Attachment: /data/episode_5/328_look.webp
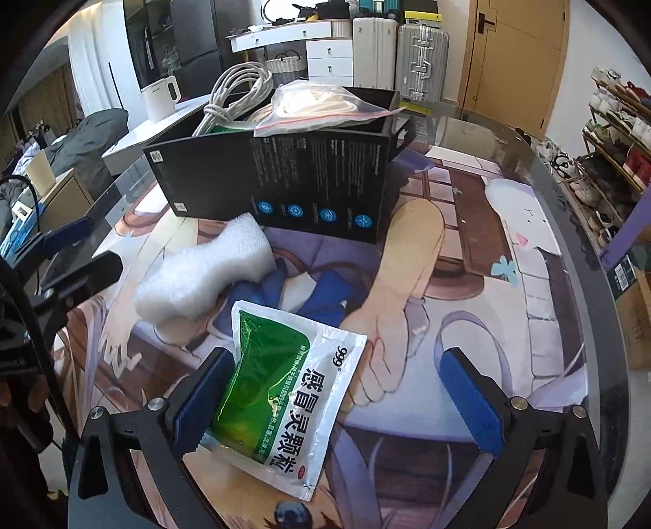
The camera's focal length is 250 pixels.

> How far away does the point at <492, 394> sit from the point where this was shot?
Approx. 68mm
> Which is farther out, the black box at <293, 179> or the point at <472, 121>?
The point at <472, 121>
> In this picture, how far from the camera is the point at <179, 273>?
Approx. 118mm
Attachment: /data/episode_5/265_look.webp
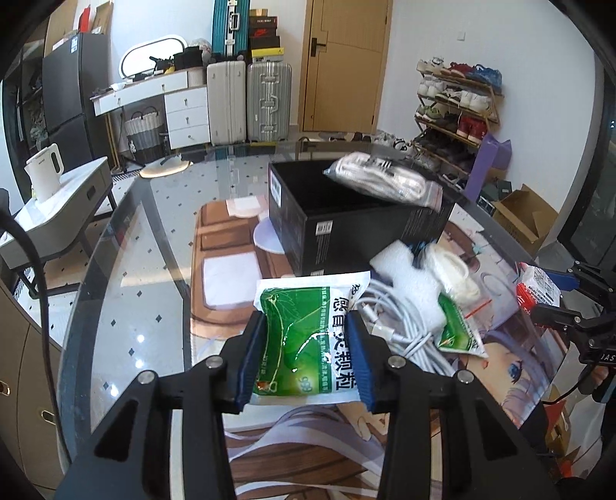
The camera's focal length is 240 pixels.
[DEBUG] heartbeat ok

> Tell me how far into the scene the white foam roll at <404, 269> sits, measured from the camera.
Approx. 199mm
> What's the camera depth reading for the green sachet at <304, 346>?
Approx. 110mm
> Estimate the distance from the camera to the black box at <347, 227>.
Approx. 182mm
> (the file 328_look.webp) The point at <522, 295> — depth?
Approx. 134mm
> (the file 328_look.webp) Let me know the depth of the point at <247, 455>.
Approx. 89mm
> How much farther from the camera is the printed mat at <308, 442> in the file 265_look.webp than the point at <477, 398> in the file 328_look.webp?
45mm
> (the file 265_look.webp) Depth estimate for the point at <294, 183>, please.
Approx. 264mm
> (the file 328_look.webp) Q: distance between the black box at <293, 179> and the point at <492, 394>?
Approx. 140mm
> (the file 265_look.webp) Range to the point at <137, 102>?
Approx. 1317mm
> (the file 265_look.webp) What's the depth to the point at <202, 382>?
Approx. 64mm
